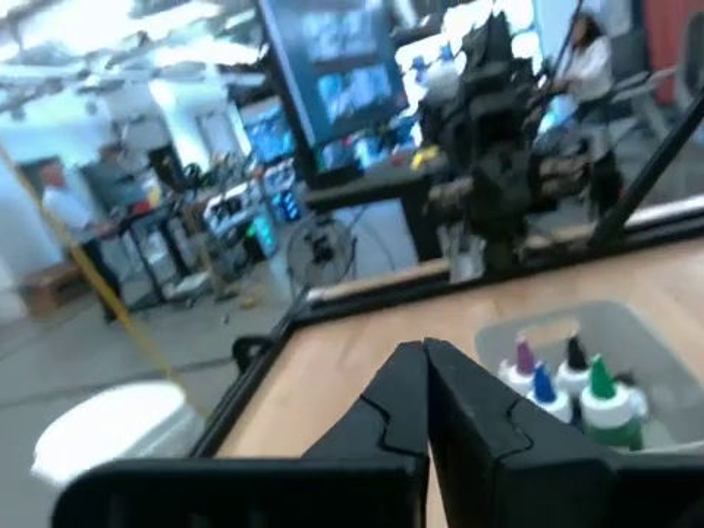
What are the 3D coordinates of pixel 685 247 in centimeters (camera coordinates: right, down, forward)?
(46.2, -2.3, 63.1)

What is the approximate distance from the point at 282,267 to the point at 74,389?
1.857 meters

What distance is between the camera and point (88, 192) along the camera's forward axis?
13.879 ft

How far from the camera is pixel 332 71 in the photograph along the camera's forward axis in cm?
132.5

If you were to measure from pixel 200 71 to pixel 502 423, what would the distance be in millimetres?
5480

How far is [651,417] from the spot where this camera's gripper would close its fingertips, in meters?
0.359

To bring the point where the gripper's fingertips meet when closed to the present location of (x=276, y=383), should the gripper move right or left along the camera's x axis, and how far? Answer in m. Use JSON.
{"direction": "left", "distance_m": 0.117}

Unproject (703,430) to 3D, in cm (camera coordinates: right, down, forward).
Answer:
(22.1, 10.5, 28.4)

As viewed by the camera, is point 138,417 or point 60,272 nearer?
point 138,417

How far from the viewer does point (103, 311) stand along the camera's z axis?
5013 millimetres

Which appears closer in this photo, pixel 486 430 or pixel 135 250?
pixel 486 430

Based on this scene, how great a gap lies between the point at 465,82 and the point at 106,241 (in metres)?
4.327

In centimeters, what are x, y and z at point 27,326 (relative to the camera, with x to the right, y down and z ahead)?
(-345.6, 66.5, 518.1)

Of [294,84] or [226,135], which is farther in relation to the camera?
[226,135]

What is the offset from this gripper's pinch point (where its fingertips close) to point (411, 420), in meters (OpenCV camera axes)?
(-0.007, 0.002, -0.041)

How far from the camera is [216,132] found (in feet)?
16.533

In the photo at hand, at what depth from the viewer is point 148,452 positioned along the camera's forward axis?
113.7cm

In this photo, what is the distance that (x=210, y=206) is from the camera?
4453mm

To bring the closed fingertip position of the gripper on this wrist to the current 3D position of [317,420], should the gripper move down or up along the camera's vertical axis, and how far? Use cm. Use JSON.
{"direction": "down", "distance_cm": 15.6}

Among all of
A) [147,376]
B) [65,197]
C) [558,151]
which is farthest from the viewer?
[65,197]

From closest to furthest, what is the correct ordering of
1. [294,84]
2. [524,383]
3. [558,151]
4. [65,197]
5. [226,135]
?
[524,383] → [558,151] → [294,84] → [65,197] → [226,135]

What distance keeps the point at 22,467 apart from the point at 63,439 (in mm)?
1618

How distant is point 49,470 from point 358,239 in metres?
2.634

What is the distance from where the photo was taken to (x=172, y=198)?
434.7 centimetres

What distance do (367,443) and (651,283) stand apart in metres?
0.629

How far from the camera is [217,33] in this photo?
4915 mm

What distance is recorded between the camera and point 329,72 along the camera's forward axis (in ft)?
4.325
